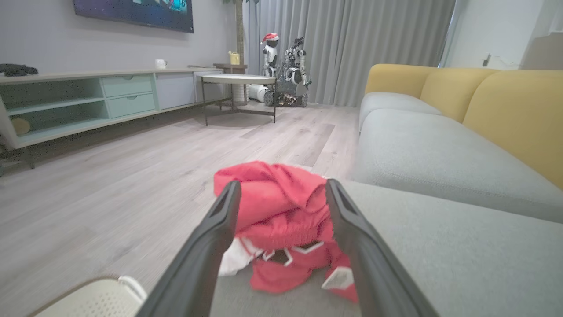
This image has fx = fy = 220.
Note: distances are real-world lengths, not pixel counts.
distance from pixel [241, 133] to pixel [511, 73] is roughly 1.81 m
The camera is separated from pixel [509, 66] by 1.44 m.
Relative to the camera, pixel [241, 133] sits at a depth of 1.96 m.
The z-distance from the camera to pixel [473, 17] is 2.11 m.
